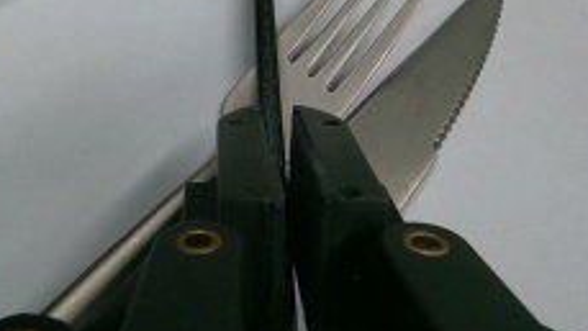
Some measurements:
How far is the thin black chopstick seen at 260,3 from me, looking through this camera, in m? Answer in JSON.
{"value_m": 0.139}

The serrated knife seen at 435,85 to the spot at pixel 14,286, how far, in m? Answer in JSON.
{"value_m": 0.105}

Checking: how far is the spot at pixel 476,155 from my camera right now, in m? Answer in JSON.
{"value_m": 0.137}

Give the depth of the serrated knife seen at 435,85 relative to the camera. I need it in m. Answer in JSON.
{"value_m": 0.142}

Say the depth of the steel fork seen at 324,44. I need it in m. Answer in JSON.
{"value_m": 0.142}

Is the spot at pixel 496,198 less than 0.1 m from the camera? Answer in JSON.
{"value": false}

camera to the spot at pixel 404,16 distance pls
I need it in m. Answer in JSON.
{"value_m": 0.153}

